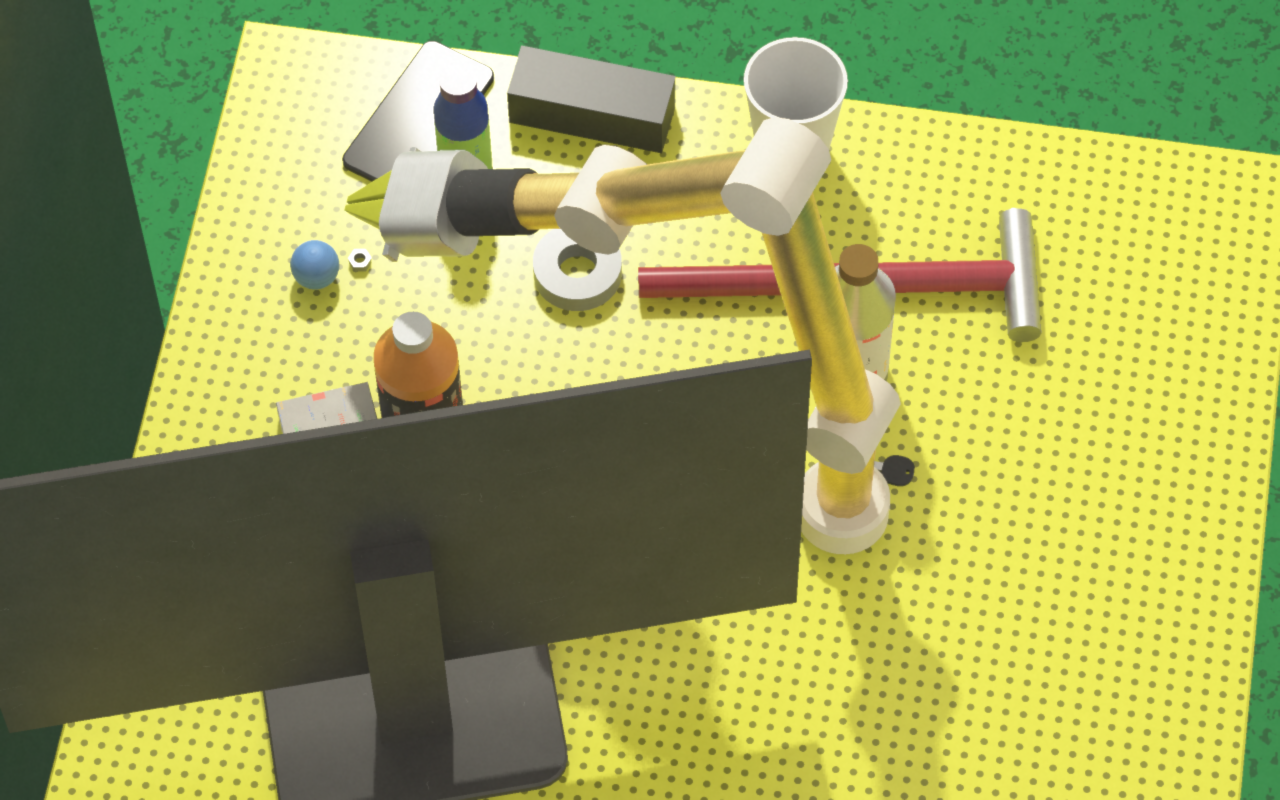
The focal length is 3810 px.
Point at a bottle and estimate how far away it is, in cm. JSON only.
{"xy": [416, 367], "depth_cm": 291.6}
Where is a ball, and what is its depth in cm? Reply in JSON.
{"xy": [314, 264], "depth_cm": 305.1}
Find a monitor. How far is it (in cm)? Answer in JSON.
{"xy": [404, 571], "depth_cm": 264.4}
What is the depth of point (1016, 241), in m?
3.069
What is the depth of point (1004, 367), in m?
3.042
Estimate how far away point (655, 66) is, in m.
4.144
